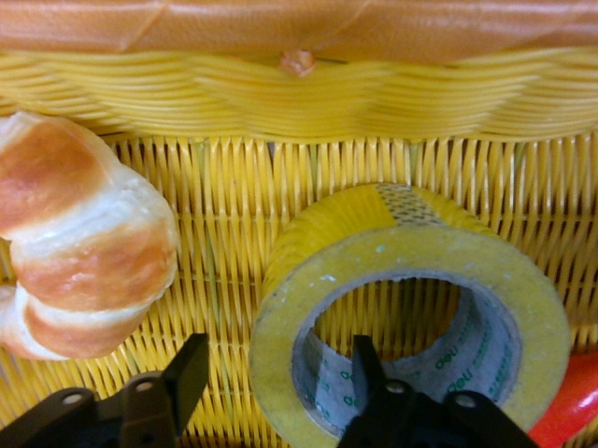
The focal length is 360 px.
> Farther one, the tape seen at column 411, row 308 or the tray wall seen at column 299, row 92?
The tape
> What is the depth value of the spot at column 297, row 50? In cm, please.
8.7 cm
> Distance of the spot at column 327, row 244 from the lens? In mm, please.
112 mm
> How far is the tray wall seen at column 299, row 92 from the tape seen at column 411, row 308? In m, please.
0.119 m
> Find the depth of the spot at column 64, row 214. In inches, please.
4.4 in
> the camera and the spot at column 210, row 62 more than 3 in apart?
Yes
